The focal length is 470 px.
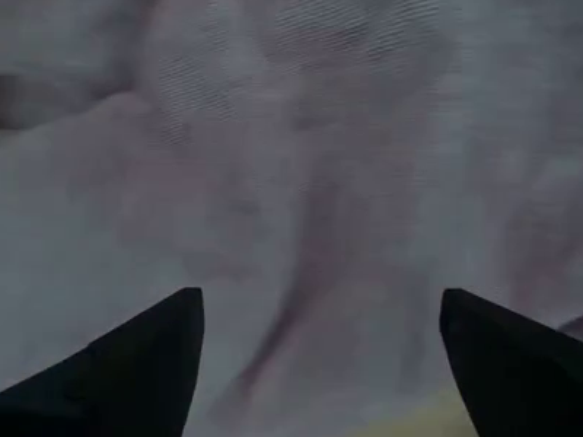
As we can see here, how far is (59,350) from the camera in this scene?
0.150m

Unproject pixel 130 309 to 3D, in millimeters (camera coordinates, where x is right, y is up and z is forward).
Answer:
(-54, -30, 155)

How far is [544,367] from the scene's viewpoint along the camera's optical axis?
7.1 cm

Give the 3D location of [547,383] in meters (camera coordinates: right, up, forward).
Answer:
(0.038, -0.025, 0.071)

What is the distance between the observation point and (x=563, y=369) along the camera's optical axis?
0.067 metres

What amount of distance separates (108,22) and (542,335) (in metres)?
0.176

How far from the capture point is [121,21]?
17.7cm

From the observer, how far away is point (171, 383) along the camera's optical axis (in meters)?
0.080

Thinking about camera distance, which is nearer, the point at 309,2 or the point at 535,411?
the point at 535,411

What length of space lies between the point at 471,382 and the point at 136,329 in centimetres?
6.4

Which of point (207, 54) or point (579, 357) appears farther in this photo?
point (207, 54)

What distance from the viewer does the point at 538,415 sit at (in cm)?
7.3

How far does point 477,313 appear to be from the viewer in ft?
0.293

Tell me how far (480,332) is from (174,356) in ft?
0.184

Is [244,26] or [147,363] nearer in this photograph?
[147,363]

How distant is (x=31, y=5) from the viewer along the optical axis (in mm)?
177
